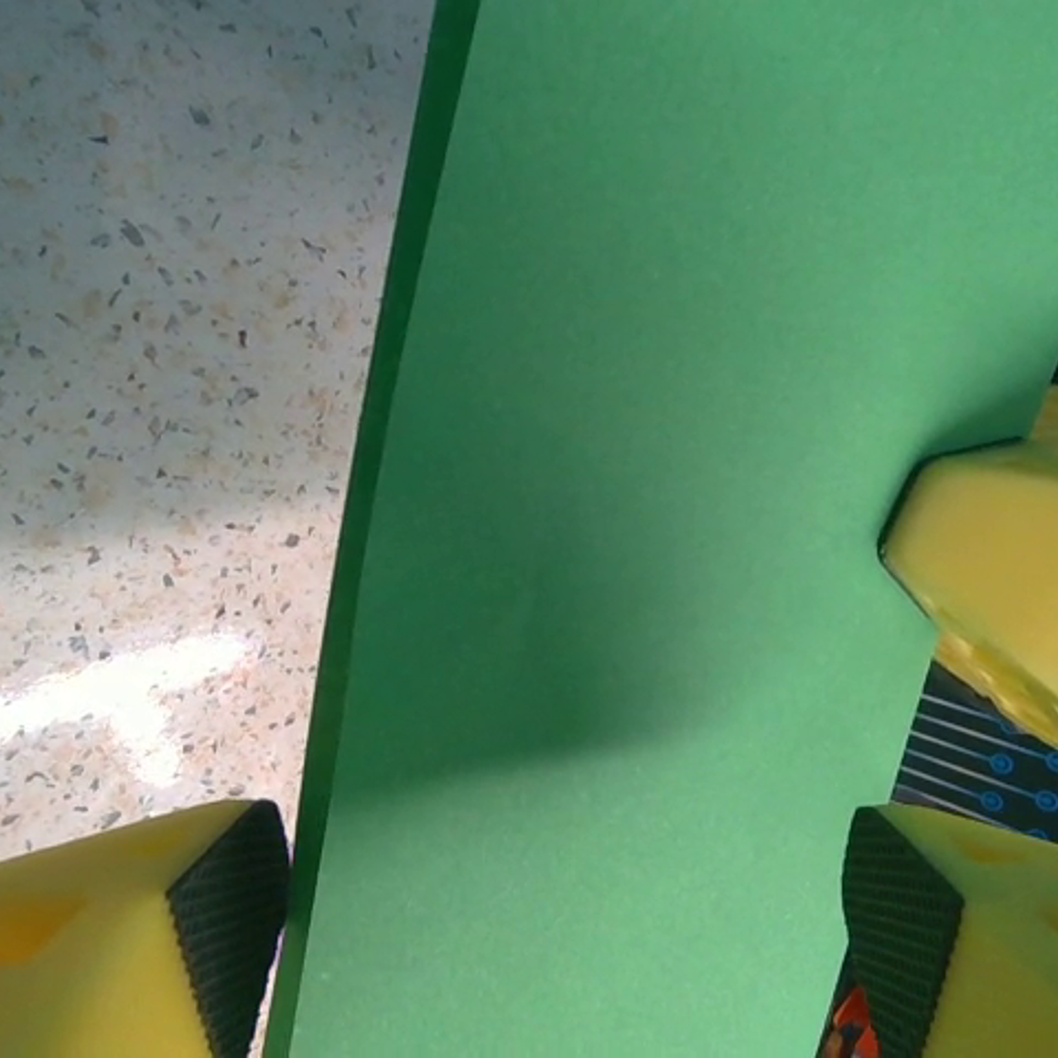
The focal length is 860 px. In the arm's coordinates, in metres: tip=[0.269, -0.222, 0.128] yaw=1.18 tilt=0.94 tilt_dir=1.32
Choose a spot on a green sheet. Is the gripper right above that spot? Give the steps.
Green sheet: at (739, 254)
Where the gripper would land: (516, 818)
Gap right in the image ≈ 0.026 m
Gap up in the image ≈ 0.060 m
Image right, in the arm's axes = (cos(yaw), sin(yaw)) = (cos(1.18), sin(1.18)) = (0.381, 0.925)
Image up, in the arm's axes = (-sin(yaw), cos(yaw)) = (-0.925, 0.381)
Move = gap right * image right + gap up * image up = 0.026 * (0.381, 0.925) + 0.060 * (-0.925, 0.381) = (-0.046, 0.047) m
Target = tip + move = (0.269, -0.222) + (-0.046, 0.047) = (0.223, -0.175) m
Length of the move = sqrt((-0.046)^2 + 0.047^2) = 0.066 m
Lined up (within 0.02 m)? 0.066 >= 0.02, so no
